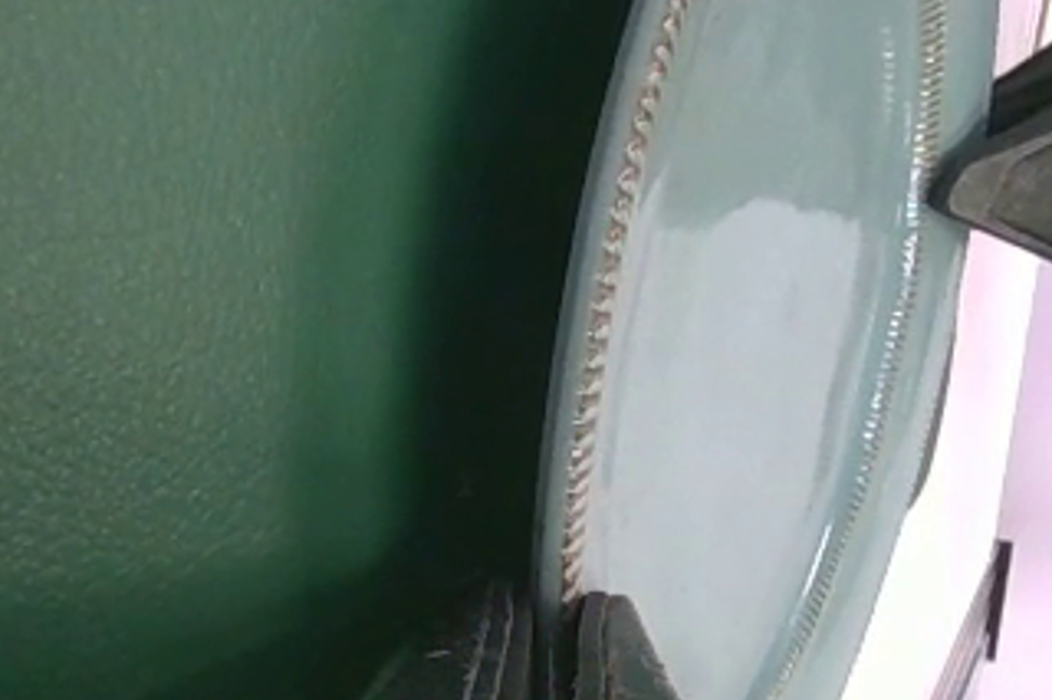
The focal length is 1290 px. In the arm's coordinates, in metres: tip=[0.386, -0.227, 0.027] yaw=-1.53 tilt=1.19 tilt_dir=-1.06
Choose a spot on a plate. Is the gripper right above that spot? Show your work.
Plate: at (767, 274)
Spot straight below the gripper: (431, 572)
Gap right in the picture ≈ 0.097 m
Gap up in the picture ≈ 0.010 m
Picture right, in the arm's axes = (cos(yaw), sin(yaw)) = (cos(-1.53), sin(-1.53)) = (0.041, -0.999)
Picture up, in the arm's axes = (-sin(yaw), cos(yaw)) = (0.999, 0.041)
Move = gap right × picture right + gap up × picture up = 0.097 × (0.041, -0.999) + 0.010 × (0.999, 0.041) = (0.014, -0.096) m
Goal = tip + move = (0.386, -0.227) + (0.014, -0.096) = (0.400, -0.323) m
Length of the move = √(0.014² + (-0.096)²) = 0.097 m
Lined up (within 0.02 m)? 0.097 ≥ 0.02, so no
